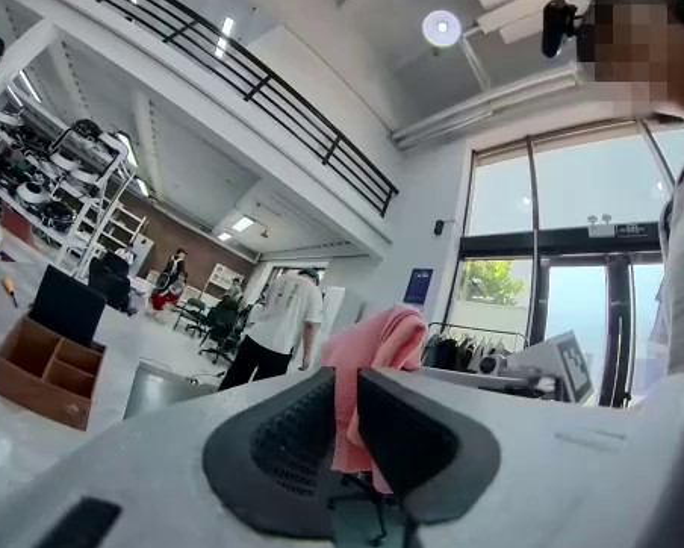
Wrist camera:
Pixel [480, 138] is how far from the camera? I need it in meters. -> Approximately 3.03 m.
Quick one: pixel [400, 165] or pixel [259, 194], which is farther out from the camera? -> Pixel [400, 165] is further.
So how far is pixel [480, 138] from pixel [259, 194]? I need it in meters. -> Just about 3.79 m.
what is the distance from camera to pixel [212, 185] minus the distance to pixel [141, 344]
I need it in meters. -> Roughly 1.03 m farther from the camera.
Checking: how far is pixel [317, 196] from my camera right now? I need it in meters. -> Maybe 2.68 m.
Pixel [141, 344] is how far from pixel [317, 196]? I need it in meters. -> Roughly 3.34 m in a straight line.
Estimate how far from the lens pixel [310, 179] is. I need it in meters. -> That's 2.61 m.
